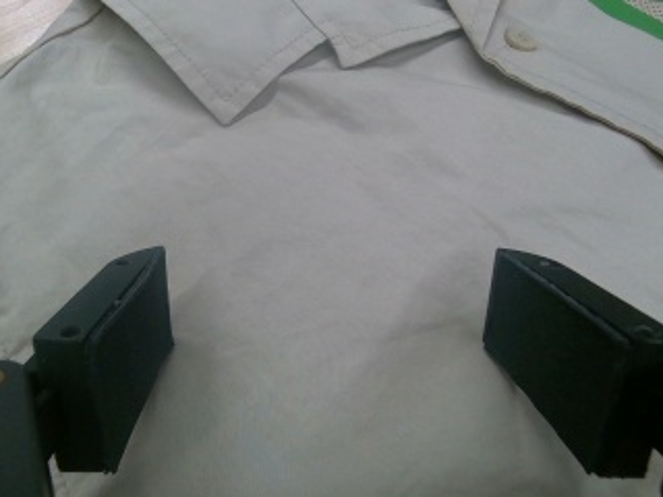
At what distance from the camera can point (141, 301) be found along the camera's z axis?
7.4 cm

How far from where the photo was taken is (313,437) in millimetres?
91

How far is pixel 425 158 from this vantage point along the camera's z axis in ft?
0.418

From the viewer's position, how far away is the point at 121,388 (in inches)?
2.60

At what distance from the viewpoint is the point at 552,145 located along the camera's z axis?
5.10 inches

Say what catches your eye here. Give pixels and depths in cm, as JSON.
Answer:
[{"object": "collar", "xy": [264, 46], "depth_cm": 13.5}]

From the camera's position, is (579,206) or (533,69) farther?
(533,69)

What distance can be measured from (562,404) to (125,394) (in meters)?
0.069

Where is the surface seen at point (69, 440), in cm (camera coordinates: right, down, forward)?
(-3.7, 2.7, 6.0)

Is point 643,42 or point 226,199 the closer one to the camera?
point 226,199

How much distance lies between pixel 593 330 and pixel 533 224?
5.5 centimetres

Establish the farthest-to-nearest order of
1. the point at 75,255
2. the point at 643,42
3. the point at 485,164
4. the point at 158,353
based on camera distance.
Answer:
the point at 643,42, the point at 485,164, the point at 75,255, the point at 158,353

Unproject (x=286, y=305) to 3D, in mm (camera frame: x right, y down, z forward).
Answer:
(-11, 13, 105)

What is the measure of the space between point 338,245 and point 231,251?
0.027m

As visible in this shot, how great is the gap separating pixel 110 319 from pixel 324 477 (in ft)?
0.171

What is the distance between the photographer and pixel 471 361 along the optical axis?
101mm

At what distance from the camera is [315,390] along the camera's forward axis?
9.5cm

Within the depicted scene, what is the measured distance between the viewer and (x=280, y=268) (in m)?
0.109
